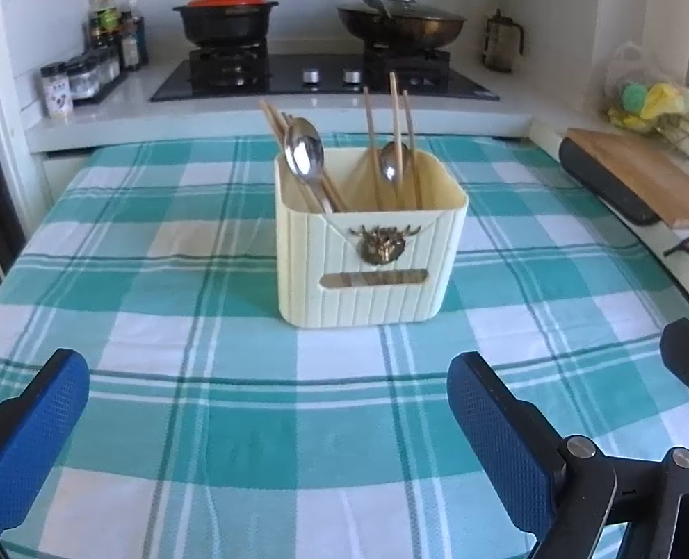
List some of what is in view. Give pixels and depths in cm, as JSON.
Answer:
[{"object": "wok", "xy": [402, 19], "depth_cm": 78.5}, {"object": "cream ribbed utensil holder", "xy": [370, 259], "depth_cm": 34.9}, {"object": "teal checked tablecloth", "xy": [255, 439], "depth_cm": 30.4}, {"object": "red-lidded pot", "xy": [225, 19], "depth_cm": 77.4}]

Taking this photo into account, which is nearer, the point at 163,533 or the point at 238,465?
the point at 163,533

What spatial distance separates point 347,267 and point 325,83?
626 millimetres

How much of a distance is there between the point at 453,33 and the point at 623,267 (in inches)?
26.35

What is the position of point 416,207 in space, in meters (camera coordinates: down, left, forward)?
(-0.070, -0.073, 0.422)

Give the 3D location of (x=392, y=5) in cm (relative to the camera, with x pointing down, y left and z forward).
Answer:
(-61.3, -13.5, 83.1)

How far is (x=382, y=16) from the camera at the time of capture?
78.2 centimetres

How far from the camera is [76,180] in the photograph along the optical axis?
58.7 centimetres

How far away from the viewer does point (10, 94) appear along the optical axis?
545 mm

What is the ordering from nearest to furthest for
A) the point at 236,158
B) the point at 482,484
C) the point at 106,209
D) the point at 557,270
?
the point at 482,484 → the point at 557,270 → the point at 106,209 → the point at 236,158

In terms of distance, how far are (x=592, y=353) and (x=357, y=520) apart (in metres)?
0.287

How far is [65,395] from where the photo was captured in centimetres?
8.9

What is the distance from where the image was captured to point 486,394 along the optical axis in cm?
9.8

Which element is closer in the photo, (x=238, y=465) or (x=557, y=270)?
(x=238, y=465)

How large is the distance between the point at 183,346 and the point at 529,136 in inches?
30.87

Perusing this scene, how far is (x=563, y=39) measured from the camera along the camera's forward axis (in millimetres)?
887

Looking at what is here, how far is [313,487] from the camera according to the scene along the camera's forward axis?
0.279 meters

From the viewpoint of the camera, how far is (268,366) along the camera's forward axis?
1.180ft
